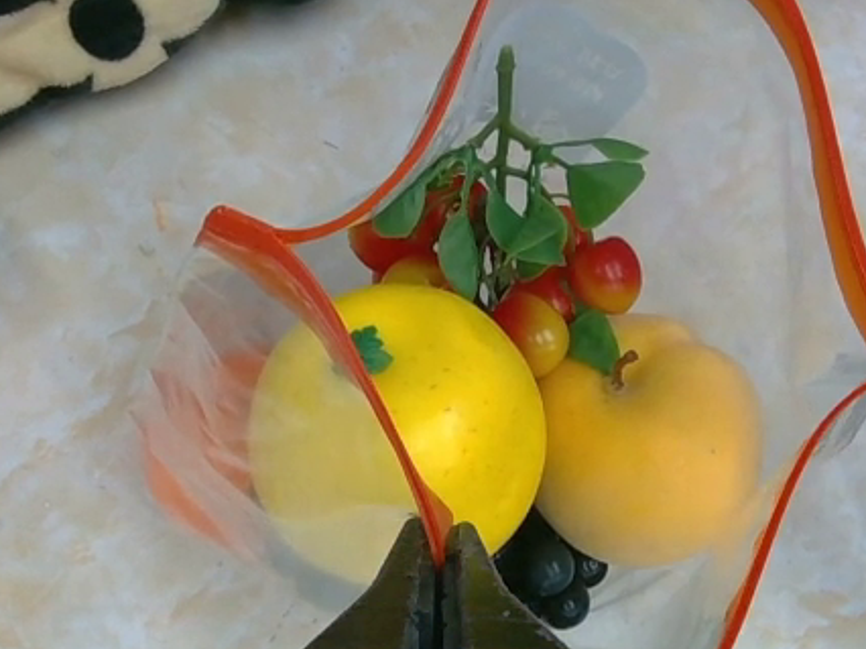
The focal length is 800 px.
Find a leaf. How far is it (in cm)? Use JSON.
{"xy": [602, 186], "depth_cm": 20.5}
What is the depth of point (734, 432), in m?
0.222
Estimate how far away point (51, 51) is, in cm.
32.7
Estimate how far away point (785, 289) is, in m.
0.439
